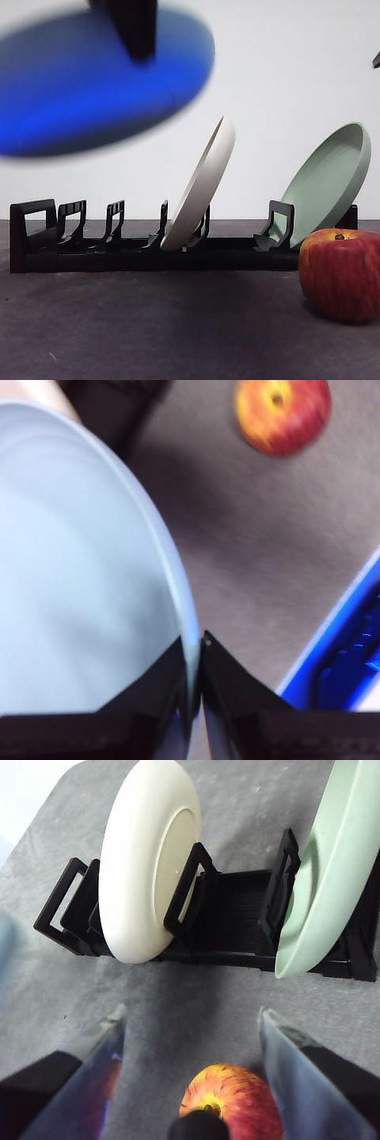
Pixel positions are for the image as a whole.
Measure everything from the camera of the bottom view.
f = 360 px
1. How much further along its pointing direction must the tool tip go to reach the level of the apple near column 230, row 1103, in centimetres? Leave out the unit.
7.2
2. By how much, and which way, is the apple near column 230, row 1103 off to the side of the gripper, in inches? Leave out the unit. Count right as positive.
1.0
